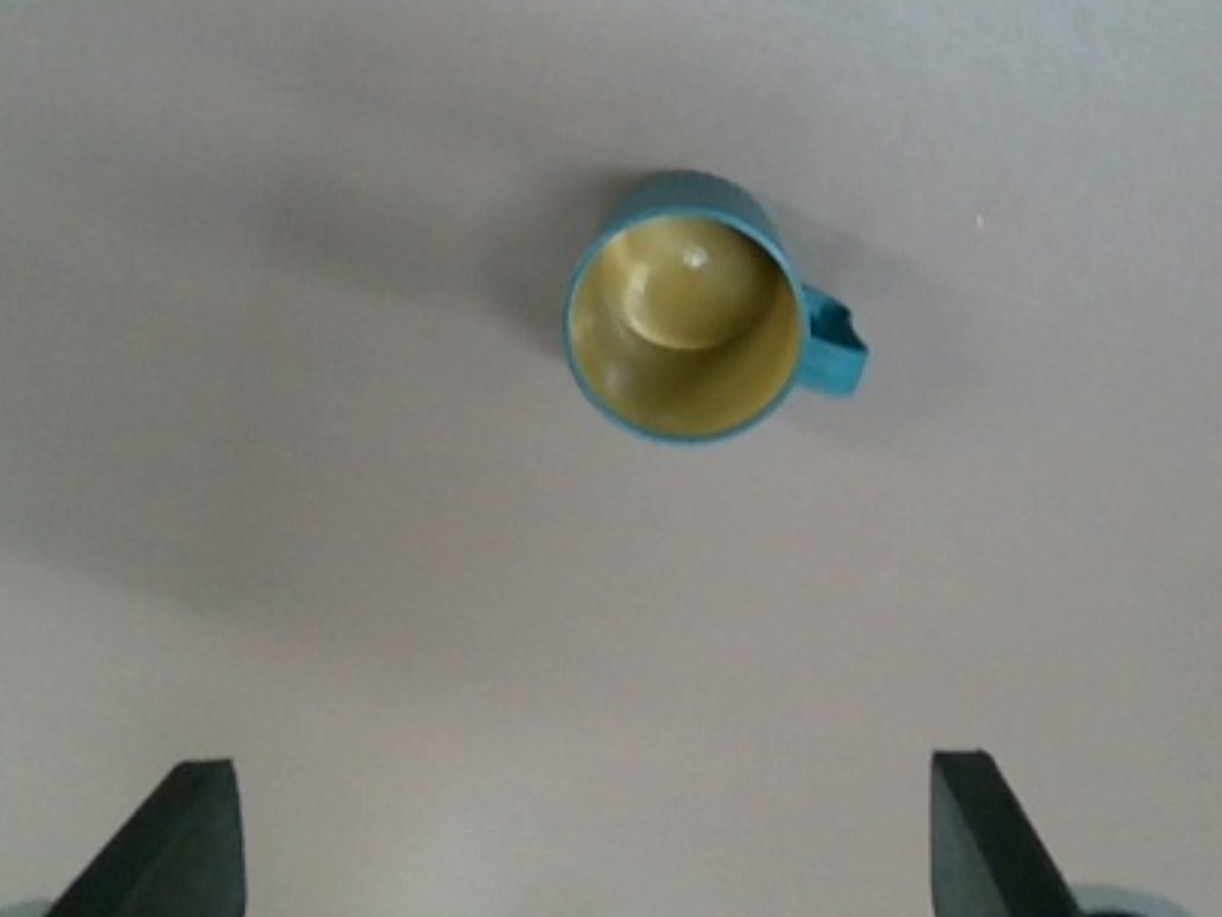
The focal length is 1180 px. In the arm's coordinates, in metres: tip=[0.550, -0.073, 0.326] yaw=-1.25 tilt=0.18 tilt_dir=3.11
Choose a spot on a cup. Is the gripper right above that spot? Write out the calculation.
Cup: at (694, 328)
Spot straight below the gripper: (678, 273)
Error right in the picture: about 0.006 m
Error up in the picture: about -0.022 m
Picture right, in the arm's axes = (cos(yaw), sin(yaw)) = (cos(-1.25), sin(-1.25)) = (0.315, -0.949)
Picture up, in the arm's axes = (-sin(yaw), cos(yaw)) = (0.949, 0.315)
Move = error right * picture right + error up * picture up = 0.006 * (0.315, -0.949) + (-0.022) * (0.949, 0.315) = (-0.019, -0.013) m
Goal = tip + move = (0.550, -0.073) + (-0.019, -0.013) = (0.531, -0.086) m
Distance to move = sqrt((-0.019)^2 + (-0.013)^2) = 0.023 m
Lined up (within 0.02 m)? 0.023 >= 0.02, so no
